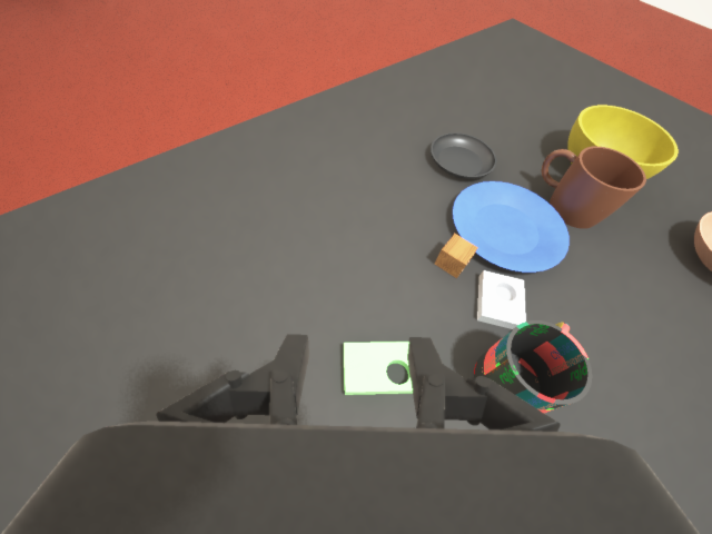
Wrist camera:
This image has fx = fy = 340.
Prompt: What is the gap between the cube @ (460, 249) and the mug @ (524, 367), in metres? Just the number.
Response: 0.101

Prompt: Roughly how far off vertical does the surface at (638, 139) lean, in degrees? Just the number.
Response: 17

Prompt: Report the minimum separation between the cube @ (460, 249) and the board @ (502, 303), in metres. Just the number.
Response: 0.022

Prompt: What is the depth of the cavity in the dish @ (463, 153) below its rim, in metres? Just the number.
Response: 0.015

